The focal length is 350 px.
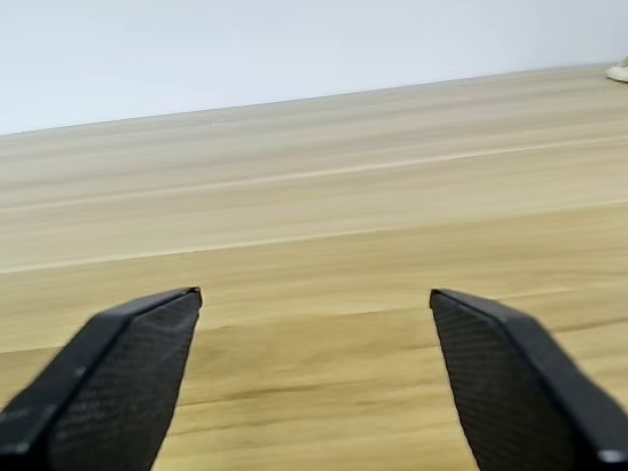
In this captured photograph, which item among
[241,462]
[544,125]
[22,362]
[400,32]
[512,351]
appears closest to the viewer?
[512,351]

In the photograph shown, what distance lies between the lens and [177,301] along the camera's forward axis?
0.277ft

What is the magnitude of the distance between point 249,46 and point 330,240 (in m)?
0.404

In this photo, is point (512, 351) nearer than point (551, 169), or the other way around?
point (512, 351)

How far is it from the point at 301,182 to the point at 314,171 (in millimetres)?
23

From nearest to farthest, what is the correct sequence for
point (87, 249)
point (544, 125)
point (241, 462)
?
1. point (241, 462)
2. point (87, 249)
3. point (544, 125)

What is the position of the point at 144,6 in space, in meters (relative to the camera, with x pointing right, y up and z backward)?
(-0.222, 0.300, -0.474)

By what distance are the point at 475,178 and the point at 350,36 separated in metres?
0.340

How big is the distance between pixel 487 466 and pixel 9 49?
26.71 inches

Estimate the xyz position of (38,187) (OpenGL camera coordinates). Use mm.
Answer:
(-288, 50, -365)

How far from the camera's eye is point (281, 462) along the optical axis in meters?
0.115

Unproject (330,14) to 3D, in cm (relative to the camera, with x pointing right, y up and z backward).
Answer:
(2.3, 30.6, -50.3)

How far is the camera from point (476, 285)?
0.602 feet

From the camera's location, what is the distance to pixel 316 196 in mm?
289

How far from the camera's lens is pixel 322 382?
141mm

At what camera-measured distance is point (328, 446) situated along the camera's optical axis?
0.118 meters

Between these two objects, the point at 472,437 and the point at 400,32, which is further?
the point at 400,32

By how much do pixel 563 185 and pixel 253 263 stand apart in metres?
0.240

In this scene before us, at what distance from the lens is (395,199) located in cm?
27.3

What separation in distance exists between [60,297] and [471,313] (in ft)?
0.762

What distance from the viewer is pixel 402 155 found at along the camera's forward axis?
0.342m

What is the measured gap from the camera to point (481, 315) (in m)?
0.071
